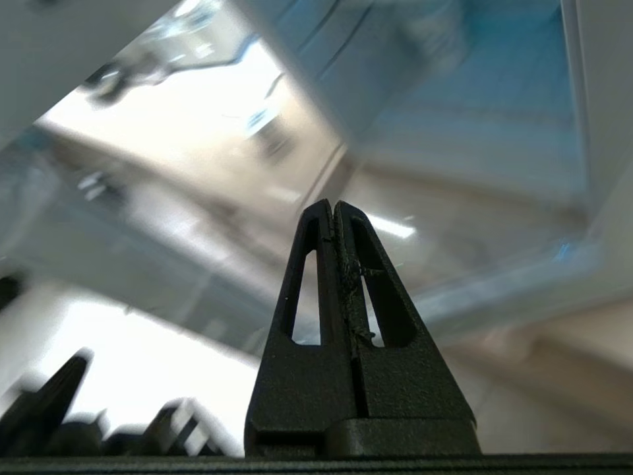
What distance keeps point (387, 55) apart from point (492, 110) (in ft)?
0.494

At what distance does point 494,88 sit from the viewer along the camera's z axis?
19.99 inches

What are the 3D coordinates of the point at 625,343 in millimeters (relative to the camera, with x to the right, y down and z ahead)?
(262, 90, 376)

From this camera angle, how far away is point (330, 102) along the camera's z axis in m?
0.529

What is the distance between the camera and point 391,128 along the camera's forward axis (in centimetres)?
57.7

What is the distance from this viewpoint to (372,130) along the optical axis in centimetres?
58.2

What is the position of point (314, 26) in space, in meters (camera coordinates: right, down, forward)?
(-0.003, -0.232, 0.475)

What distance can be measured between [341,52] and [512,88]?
0.197 meters

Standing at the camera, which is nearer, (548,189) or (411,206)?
(548,189)

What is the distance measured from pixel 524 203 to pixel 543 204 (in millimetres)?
20

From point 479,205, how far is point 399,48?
8.93 inches

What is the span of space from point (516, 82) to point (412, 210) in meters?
0.185

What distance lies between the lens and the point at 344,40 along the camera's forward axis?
50.4 centimetres

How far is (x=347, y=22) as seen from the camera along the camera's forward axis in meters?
0.496

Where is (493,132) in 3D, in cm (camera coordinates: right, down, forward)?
(19.3, -11.4, 48.1)

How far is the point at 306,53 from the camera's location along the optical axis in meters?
0.482

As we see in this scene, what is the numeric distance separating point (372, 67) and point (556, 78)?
204 millimetres

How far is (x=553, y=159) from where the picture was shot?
42.9cm

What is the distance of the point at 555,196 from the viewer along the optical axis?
434 millimetres
